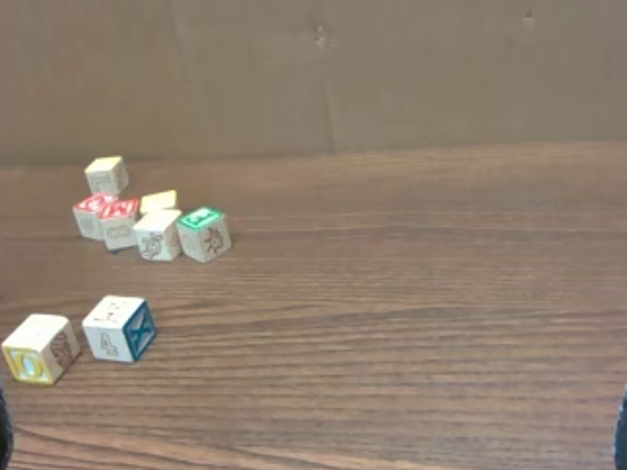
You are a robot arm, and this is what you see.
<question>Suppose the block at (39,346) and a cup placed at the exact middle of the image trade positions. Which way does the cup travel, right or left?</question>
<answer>Left</answer>
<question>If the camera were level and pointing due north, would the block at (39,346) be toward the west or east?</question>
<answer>West</answer>
